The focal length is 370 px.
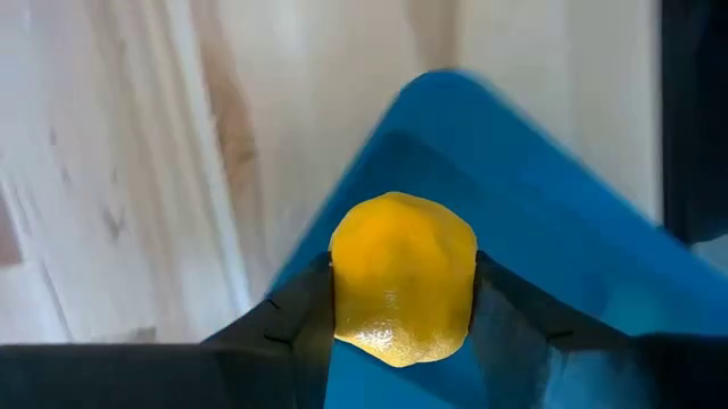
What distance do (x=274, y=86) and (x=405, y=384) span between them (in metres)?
0.16

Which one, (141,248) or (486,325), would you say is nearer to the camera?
(486,325)

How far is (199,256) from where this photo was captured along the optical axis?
0.554ft

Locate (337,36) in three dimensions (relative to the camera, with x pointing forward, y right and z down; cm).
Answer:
(16.7, -1.3, -7.8)

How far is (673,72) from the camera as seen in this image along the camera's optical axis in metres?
0.20

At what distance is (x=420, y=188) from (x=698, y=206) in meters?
0.18

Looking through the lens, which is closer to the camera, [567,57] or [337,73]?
[337,73]

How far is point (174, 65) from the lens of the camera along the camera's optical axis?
0.514 ft

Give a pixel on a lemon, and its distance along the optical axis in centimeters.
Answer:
(400,278), 9.1 centimeters

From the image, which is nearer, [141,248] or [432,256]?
[432,256]

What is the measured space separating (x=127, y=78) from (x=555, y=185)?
0.21 m

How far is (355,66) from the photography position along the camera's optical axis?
0.559ft

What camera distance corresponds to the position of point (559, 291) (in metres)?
0.20

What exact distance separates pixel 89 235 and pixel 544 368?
0.592 ft

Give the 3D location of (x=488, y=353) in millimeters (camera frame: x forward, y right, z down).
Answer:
(85, 28, 34)

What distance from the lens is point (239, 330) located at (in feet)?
0.20

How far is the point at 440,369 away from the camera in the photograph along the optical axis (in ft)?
0.65

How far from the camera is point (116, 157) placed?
0.16 meters
